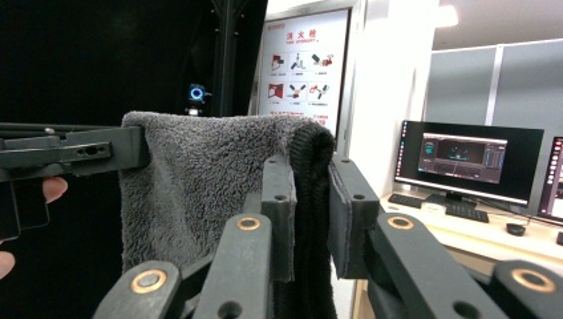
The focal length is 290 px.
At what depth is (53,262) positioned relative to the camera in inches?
47.03

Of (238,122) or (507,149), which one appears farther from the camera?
(507,149)

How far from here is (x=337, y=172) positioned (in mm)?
93

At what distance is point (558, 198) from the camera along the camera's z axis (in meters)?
1.227

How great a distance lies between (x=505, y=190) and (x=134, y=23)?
1823 millimetres

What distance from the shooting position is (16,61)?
3.032ft

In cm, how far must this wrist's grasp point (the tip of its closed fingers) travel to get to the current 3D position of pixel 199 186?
5.4

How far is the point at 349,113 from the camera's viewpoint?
4.341 ft

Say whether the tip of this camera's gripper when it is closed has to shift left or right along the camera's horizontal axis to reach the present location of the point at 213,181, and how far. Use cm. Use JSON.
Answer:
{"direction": "left", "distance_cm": 3.9}

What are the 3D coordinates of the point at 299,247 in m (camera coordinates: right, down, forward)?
(0.006, 0.028, 0.091)

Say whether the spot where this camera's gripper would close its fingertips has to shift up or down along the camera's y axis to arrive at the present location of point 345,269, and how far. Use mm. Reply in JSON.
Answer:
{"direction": "down", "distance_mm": 24}

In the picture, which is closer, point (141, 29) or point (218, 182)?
point (218, 182)

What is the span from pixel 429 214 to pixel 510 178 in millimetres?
439

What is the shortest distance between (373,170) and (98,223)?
4.345 ft

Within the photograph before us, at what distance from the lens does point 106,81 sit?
3.741ft

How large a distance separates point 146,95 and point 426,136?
4.702ft

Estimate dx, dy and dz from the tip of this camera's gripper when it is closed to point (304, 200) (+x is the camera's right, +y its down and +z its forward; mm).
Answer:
(-1, 6, -20)

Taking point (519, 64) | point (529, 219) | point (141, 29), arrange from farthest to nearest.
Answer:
point (519, 64) → point (529, 219) → point (141, 29)

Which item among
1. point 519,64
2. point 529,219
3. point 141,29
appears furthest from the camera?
point 519,64

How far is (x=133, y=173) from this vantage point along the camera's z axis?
17.2 cm

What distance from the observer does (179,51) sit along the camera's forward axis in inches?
53.46

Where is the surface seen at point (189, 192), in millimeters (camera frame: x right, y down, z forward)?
(-49, 18, 154)

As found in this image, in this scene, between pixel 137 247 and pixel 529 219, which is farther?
pixel 529 219

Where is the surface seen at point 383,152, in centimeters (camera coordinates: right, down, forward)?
(54.3, -3.7, 153.3)

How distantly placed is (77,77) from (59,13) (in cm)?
21.1

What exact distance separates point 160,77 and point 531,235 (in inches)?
67.30

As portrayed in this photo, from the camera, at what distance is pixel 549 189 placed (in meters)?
1.244
